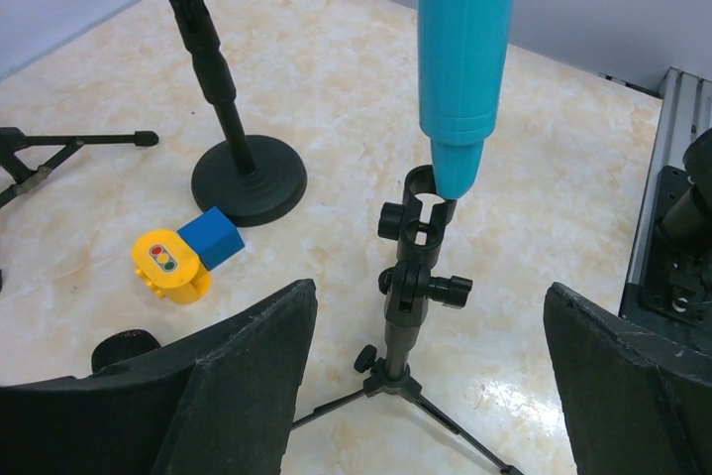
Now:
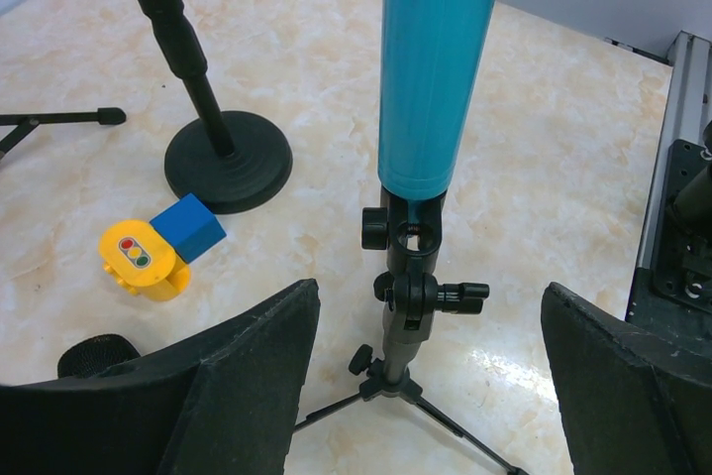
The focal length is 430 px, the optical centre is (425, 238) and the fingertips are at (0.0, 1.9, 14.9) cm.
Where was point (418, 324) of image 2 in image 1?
[410, 307]
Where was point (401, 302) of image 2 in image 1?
[397, 284]
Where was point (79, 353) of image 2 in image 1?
[108, 348]
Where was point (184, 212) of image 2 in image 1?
[208, 223]
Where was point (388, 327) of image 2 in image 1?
[389, 312]
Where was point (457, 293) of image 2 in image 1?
[447, 285]
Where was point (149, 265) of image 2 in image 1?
[175, 269]
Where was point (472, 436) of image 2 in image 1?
[468, 434]
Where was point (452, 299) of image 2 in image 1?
[441, 289]
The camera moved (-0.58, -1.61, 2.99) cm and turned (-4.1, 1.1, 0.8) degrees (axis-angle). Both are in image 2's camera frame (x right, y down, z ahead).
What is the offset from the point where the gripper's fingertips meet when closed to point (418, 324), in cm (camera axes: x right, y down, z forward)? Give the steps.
Match in image 1: (410, 307)
Lens distortion: small
Without the rotation = (410, 307) rotated by (4.1, -1.1, -0.8) degrees = (403, 276)
Parallax in y = 276 - 324 = -48 px
Pixels from centre = 276 - 238 = 38 px
Depth = (focal length · move down - pixels from centre · move ahead) / parallax = (430 · (-1.61) - 38 · 2.99) / (-48) = (-692.3 - 113.62) / (-48) = -805.92 / (-48) = 16.8 cm
Right of the camera = (x - centre x) · depth / focal length = (418 - 425) · 16.8 / 430 = -0.3 cm
Down from the camera = (y - centre y) · depth / focal length = (324 - 238) · 16.8 / 430 = 3.4 cm
From the fingertips = (right, down, depth) - fingertips = (-0.3, 3.4, 16.8) - (0.0, 1.9, 14.9) = (-0.3, 1.5, 1.9) cm
Between the fingers? no
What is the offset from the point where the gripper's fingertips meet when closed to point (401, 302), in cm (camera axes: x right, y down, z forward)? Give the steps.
Match in image 1: (397, 284)
Lens distortion: small
Without the rotation = (397, 284) rotated by (4.1, -1.1, -0.8) degrees = (389, 254)
Parallax in y = 254 - 302 = -48 px
Pixels from centre = 254 - 238 = 16 px
Depth = (focal length · move down - pixels from centre · move ahead) / parallax = (430 · (-1.61) - 16 · 2.99) / (-48) = (-692.3 - 47.84) / (-48) = -740.14 / (-48) = 15.4 cm
Right of the camera = (x - centre x) · depth / focal length = (401 - 425) · 15.4 / 430 = -0.9 cm
Down from the camera = (y - centre y) · depth / focal length = (302 - 238) · 15.4 / 430 = 2.3 cm
From the fingertips = (right, down, depth) - fingertips = (-0.9, 2.3, 15.4) - (0.0, 1.9, 14.9) = (-0.9, 0.4, 0.5) cm
Between the fingers? yes
